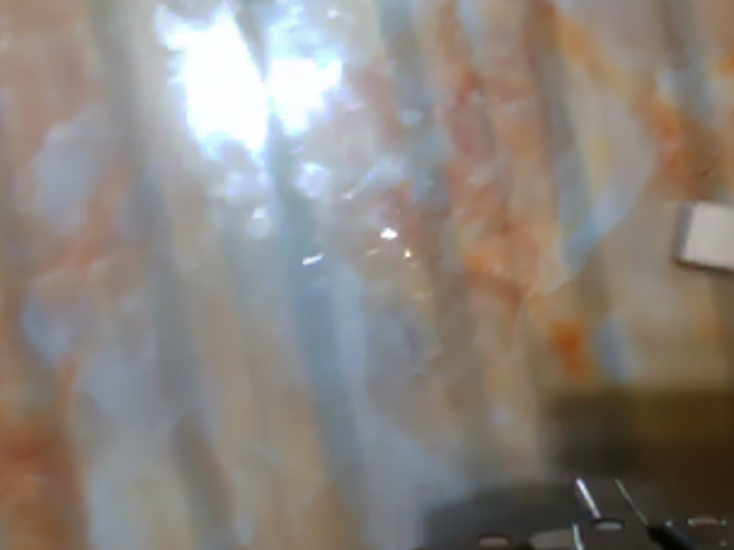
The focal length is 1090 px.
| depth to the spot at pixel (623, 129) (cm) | 35.4 |
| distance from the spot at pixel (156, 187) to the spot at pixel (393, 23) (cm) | 9.4 |
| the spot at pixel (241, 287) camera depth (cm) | 35.9 |
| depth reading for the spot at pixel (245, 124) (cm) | 35.7 |
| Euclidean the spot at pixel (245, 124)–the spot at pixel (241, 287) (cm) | 5.3 |
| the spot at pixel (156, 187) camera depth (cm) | 35.9 |
